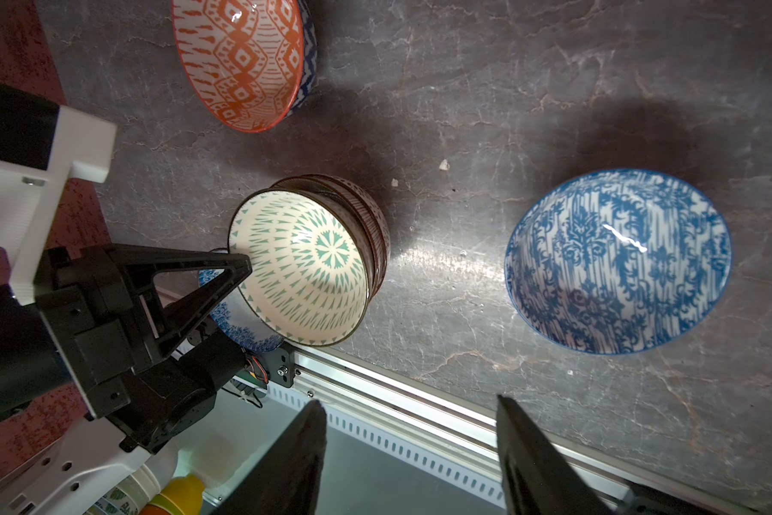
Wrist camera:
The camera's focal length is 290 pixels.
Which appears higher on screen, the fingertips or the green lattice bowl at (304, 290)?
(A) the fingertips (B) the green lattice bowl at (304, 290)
(B)
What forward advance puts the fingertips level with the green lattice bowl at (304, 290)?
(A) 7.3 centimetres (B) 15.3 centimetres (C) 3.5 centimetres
(B)
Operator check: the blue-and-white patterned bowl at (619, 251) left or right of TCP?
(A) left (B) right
(B)
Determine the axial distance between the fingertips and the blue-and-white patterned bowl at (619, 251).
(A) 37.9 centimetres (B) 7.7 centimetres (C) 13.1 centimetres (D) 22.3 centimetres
(C)
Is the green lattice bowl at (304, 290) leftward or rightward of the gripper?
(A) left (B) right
(A)
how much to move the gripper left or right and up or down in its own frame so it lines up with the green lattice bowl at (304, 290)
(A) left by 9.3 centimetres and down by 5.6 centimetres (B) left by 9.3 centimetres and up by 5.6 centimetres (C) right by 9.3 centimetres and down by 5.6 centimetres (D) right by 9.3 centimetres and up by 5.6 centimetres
(A)
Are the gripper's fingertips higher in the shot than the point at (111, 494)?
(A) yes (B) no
(A)
